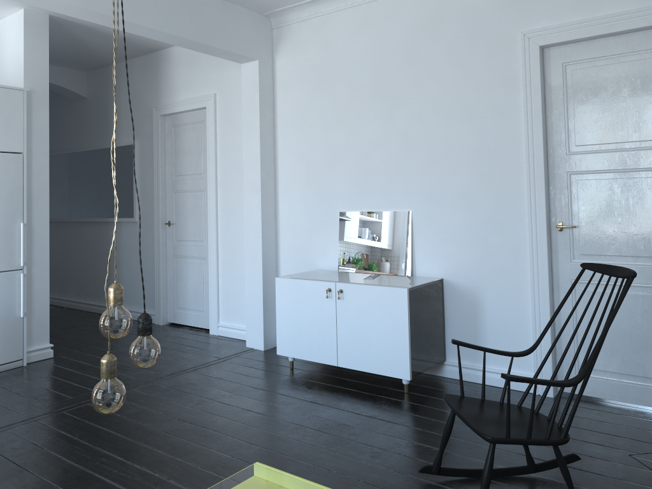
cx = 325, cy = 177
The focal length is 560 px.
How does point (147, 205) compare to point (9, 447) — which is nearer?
point (9, 447)

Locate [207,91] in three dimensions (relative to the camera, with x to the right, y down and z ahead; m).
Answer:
(-1.25, -0.91, 5.89)

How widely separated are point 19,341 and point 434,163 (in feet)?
12.3

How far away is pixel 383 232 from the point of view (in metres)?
4.52

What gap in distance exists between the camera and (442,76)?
4.26m

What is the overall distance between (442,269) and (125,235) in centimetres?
412

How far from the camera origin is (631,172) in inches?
139

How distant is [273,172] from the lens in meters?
5.26

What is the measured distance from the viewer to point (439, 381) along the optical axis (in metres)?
4.08

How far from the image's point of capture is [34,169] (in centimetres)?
496

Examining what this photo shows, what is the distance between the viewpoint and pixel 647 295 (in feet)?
11.3

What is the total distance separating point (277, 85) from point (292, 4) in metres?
0.74

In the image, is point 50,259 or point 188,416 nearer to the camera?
point 188,416

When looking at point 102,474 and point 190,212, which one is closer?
point 102,474

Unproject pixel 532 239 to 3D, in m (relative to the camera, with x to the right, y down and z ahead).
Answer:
(1.40, 0.42, 3.81)

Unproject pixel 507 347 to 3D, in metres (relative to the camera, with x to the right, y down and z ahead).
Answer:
(1.27, 1.19, 3.92)

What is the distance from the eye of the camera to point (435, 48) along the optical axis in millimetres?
4304

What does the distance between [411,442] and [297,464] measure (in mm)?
656

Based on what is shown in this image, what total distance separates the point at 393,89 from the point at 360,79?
1.10 feet

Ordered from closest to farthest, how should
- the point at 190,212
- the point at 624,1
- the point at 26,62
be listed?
the point at 624,1, the point at 26,62, the point at 190,212

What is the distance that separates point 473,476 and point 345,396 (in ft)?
4.24

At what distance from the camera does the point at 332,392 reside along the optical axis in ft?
12.8

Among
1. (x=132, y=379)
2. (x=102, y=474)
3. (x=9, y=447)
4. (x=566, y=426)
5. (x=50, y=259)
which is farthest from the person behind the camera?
(x=50, y=259)
